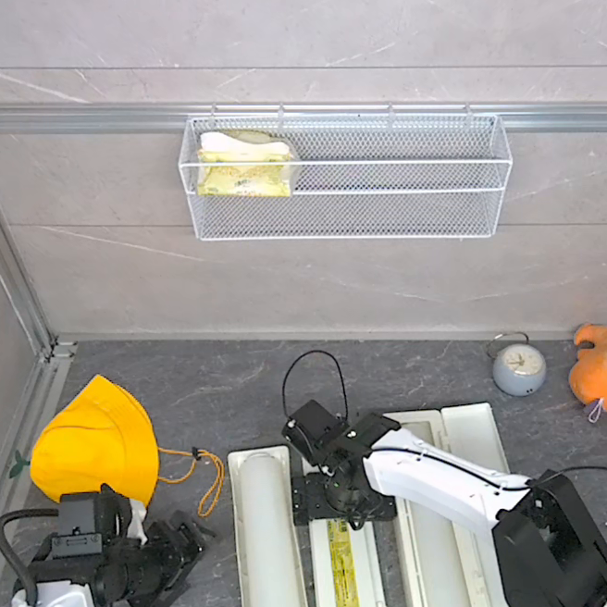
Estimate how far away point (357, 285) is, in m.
1.19
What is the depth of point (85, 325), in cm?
124.8
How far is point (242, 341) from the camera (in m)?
1.23
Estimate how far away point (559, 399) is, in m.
1.14
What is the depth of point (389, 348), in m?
1.22
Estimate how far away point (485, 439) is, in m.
0.99
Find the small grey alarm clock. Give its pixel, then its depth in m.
(518, 367), 1.132 m
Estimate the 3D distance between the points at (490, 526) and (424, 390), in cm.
56.5
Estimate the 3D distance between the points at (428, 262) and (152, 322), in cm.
51.4
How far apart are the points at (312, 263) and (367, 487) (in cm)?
52.7
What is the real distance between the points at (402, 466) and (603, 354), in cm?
56.0
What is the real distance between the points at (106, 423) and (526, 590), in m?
0.74
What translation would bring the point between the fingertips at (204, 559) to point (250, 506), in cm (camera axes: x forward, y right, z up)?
7.1, 5.1, 5.7
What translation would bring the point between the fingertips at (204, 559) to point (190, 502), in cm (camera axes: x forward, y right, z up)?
14.0, -4.9, 5.1
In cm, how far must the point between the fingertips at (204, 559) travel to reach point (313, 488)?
16.9
